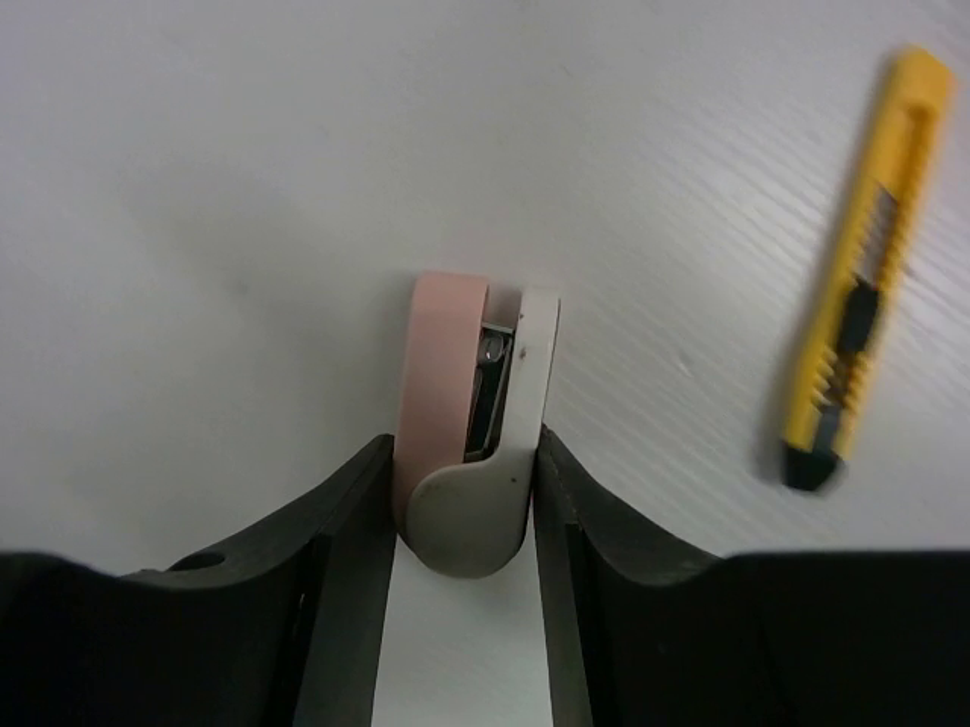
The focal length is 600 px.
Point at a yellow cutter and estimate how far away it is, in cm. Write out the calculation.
Pixel: (837, 356)
Opposite edges: (800, 488), (928, 53)
Span in pixels = sqrt((928 - 800)**2 + (488 - 53)**2) = 453 px
Physical span ~ 10.2 cm
Depth = focal length * physical span / span in pixels = 600 * 10.2 / 453 = 13.5 cm
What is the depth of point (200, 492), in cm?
16.1
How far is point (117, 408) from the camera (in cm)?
16.0
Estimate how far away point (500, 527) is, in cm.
12.7
